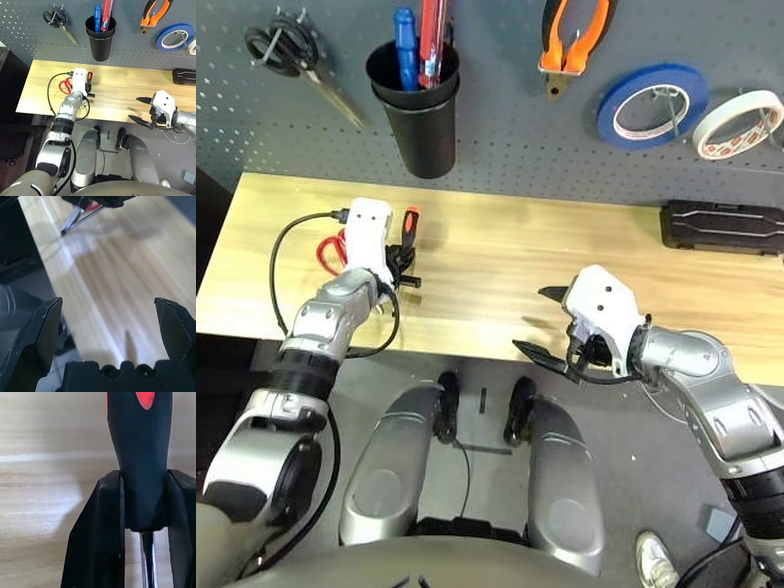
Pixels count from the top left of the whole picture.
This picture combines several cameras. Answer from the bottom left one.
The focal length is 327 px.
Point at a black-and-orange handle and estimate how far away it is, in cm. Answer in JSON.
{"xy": [137, 405], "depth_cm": 11.7}
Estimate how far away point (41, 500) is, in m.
0.167
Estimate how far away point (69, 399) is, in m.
0.185
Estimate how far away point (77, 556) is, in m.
0.082
